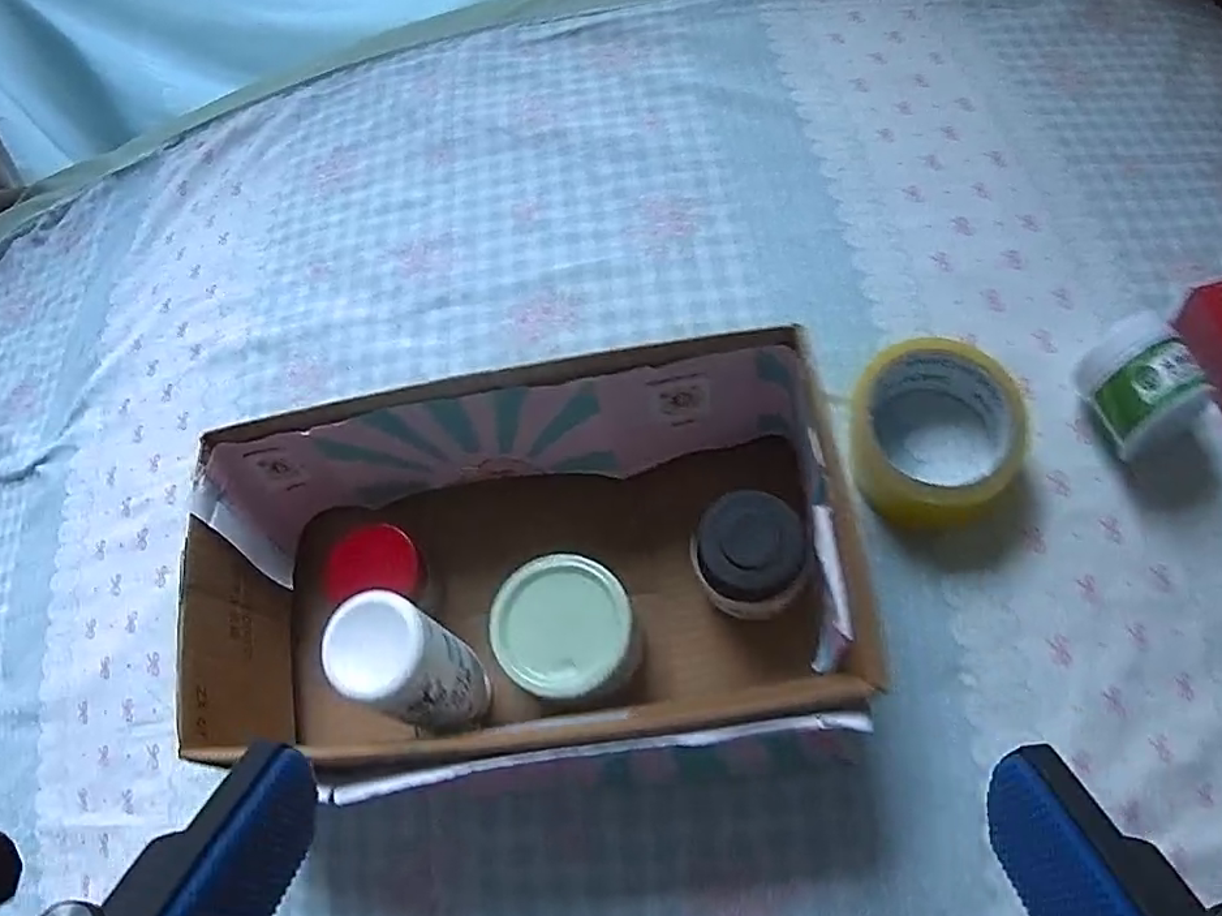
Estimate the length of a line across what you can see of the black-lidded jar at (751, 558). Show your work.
True size ≈ 6.0 cm
Edge pixels: (751, 490), (751, 618)
Apparent size = 618 − 490 = 128 px
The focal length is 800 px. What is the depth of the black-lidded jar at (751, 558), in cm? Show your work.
Distance from the camera = focal length × true size ÷ apparent size = 800 × 6.0 ÷ 128 = 37.5 cm
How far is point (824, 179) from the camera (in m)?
0.495
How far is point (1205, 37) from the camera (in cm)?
50.0
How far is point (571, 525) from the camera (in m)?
0.435
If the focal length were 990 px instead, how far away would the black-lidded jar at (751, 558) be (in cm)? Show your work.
Distance from the camera = focal length × true size ÷ apparent size = 990 × 6.0 ÷ 128 = 46.4 cm
